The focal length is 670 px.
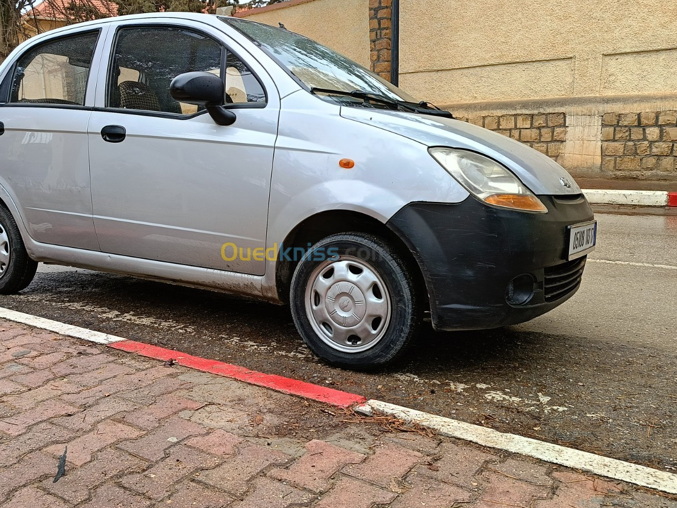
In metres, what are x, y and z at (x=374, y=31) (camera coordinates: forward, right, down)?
(14.63, 0.76, -4.83)

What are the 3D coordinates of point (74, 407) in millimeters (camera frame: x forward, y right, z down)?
(2704, -1078, 625)

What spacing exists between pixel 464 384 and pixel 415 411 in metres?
0.44

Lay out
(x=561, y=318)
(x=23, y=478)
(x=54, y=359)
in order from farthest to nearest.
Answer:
(x=561, y=318) → (x=54, y=359) → (x=23, y=478)

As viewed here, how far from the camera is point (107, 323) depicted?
400cm

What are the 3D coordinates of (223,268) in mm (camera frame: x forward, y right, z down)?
(3541, -608, 78)

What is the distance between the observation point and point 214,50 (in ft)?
11.9

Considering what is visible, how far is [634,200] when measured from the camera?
10.3m

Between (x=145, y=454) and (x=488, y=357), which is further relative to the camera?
(x=488, y=357)

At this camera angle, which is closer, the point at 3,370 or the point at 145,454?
the point at 145,454

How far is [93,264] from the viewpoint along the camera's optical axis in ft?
13.5

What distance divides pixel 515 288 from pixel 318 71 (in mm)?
1601

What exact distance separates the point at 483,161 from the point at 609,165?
34.7 feet

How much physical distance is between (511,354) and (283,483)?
1735 mm

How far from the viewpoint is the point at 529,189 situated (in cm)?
305

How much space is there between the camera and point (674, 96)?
11789 millimetres

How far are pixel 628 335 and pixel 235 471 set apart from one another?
2.58 m

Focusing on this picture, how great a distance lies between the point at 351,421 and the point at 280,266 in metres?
1.01

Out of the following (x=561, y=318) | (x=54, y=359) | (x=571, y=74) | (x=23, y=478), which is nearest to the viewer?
(x=23, y=478)

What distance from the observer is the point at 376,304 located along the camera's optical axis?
309 centimetres

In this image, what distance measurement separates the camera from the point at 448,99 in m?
14.4

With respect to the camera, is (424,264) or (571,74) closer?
(424,264)

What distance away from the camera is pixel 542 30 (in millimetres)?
12880
